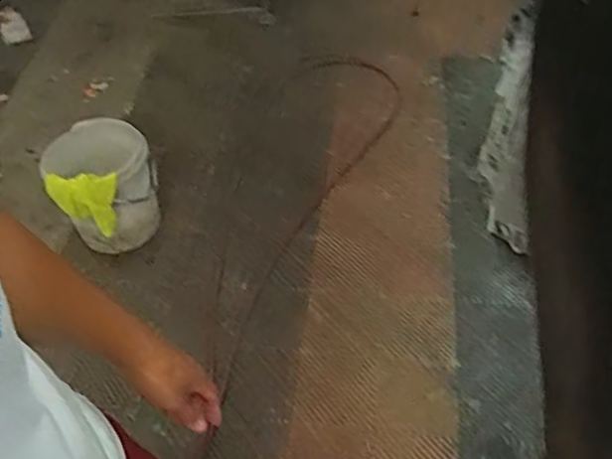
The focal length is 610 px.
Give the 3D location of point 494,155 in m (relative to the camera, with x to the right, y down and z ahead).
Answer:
(0.511, -0.201, 1.667)

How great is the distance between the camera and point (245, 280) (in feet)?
6.023

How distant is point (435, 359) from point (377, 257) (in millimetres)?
365

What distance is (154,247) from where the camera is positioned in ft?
6.356

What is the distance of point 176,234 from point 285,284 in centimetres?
40.7

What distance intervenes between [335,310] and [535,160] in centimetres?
66.9

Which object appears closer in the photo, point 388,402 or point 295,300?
point 388,402

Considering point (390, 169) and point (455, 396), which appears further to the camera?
point (390, 169)

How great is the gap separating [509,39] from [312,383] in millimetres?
1246

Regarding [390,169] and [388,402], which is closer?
[388,402]

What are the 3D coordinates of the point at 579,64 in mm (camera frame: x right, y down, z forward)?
(548, -331, 1228)

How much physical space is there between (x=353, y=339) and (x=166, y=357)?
3.443 feet

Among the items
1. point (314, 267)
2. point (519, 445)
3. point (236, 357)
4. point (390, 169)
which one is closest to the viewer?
point (519, 445)

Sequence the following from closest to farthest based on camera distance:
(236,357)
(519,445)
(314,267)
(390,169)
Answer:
(519,445) < (236,357) < (314,267) < (390,169)

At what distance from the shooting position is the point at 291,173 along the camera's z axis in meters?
2.169

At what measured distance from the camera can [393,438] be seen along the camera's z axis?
1493mm

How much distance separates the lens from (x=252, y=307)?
1.767 m

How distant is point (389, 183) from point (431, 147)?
196 mm

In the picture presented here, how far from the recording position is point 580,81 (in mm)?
1232

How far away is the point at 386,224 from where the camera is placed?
194.1cm

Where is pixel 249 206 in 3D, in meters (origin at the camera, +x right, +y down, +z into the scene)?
(-0.189, -0.079, 2.066)

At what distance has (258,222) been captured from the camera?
2026mm

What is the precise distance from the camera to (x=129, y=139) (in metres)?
1.780
